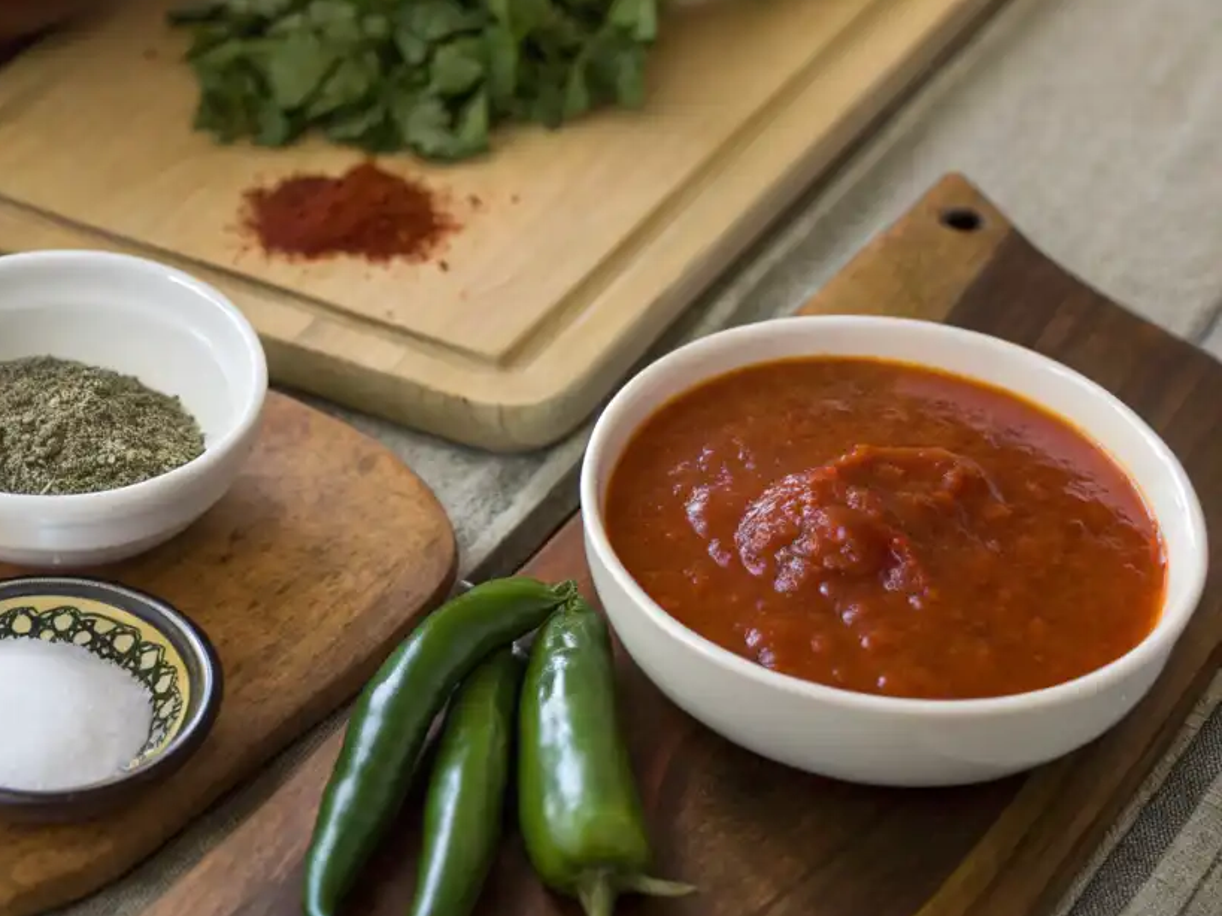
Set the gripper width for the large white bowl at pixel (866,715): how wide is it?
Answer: 5.6in
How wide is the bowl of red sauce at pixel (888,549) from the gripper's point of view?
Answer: 5.9in
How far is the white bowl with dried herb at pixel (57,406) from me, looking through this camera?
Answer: 31.8in
